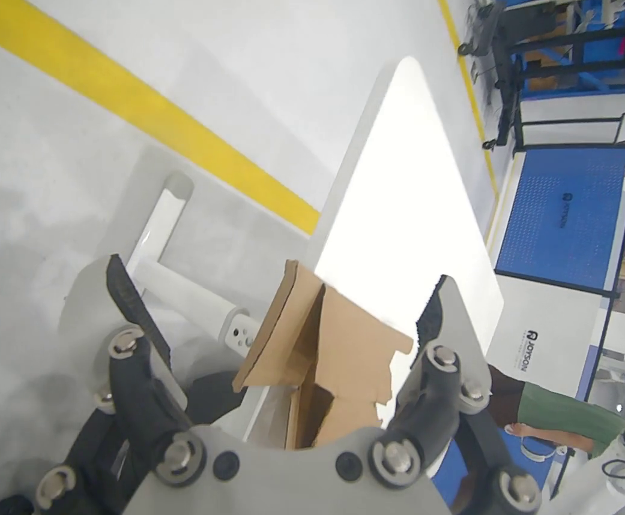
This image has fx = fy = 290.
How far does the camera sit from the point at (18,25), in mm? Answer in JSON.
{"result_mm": 424}

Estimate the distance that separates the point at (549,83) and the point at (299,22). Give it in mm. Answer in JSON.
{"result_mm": 2893}

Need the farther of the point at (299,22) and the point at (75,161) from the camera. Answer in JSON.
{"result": "point at (299,22)"}

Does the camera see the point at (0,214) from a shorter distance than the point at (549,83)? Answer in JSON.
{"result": true}

